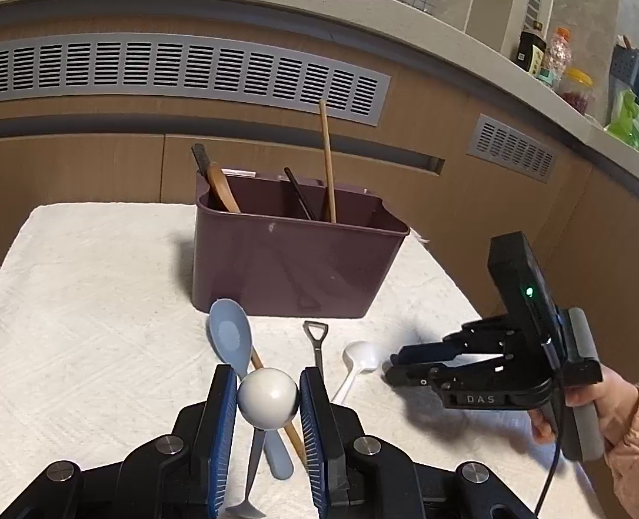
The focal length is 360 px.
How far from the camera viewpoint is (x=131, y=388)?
225 millimetres

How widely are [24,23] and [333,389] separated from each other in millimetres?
528

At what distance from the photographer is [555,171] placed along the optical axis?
0.701m

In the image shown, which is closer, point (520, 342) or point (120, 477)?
point (120, 477)

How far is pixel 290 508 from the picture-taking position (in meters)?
0.190

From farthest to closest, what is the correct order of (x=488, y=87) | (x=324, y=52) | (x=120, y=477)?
(x=488, y=87) → (x=324, y=52) → (x=120, y=477)

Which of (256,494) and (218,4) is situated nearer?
(256,494)

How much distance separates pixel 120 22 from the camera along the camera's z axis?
307 millimetres

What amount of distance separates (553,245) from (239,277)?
32.26 inches

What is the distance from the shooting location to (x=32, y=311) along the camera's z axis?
9.44 inches

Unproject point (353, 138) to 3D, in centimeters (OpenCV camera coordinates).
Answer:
(5.4, -17.8, 51.2)

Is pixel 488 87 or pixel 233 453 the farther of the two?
pixel 488 87

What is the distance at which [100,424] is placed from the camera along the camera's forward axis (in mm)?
192

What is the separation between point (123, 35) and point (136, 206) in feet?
0.744

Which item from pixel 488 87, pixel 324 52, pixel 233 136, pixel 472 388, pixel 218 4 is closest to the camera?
pixel 472 388

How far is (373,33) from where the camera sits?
0.415 metres

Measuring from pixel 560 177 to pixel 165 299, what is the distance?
87.0 centimetres

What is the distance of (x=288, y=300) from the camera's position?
1.072 feet

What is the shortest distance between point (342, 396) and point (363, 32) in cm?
43.8

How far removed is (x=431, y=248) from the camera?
27.44 inches

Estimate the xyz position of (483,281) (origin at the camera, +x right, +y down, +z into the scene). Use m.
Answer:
(0.409, 0.048, 0.830)

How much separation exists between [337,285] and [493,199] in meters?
0.508

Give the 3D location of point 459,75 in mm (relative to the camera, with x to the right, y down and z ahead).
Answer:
(233, -292, 496)
